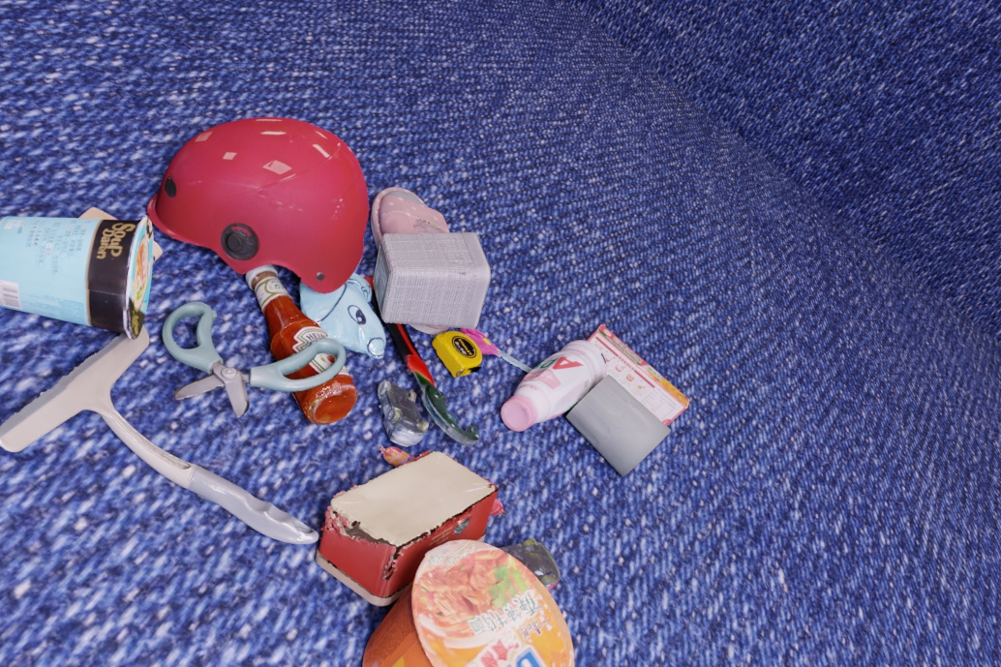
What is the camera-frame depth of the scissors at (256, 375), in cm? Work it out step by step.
Opposite edges: (163, 324), (338, 373)
True span parallel to the image plane ≈ 17.1 cm
Span in pixels = √((338 − 163)² + (373 − 324)²) = 182 px
Focal length ≈ 890 px
Distance from the camera = focal length × true span ÷ span in pixels = 890 × 17.1 ÷ 182 = 83.6 cm
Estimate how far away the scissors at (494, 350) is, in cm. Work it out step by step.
Opposite edges: (465, 328), (527, 372)
True span parallel to the image plane ≈ 9.9 cm
Span in pixels = √((527 − 465)² + (372 − 328)²) = 76 px
Distance from the camera = focal length × true span ÷ span in pixels = 890 × 9.9 ÷ 76 = 115.9 cm
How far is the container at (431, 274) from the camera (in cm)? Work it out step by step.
Opposite edges: (373, 279), (490, 279)
True span parallel to the image plane ≈ 13.6 cm
Span in pixels = 490 − 373 = 117 px
Distance from the camera = focal length × true span ÷ span in pixels = 890 × 13.6 ÷ 117 = 103.5 cm
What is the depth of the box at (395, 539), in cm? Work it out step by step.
Opposite edges: (334, 577), (477, 474)
True span parallel to the image plane ≈ 15.9 cm
Span in pixels = √((477 − 334)² + (577 − 474)²) = 176 px
Distance from the camera = focal length × true span ÷ span in pixels = 890 × 15.9 ÷ 176 = 80.4 cm
